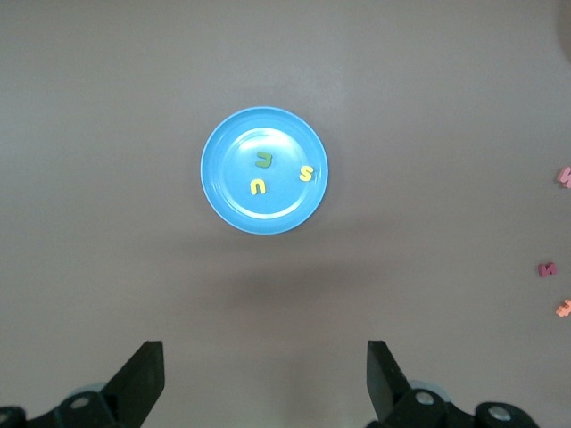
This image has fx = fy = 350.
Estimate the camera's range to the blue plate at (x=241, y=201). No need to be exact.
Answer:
559 mm
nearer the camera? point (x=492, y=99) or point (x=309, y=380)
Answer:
Point (x=492, y=99)
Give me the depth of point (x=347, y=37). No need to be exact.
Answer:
522 mm
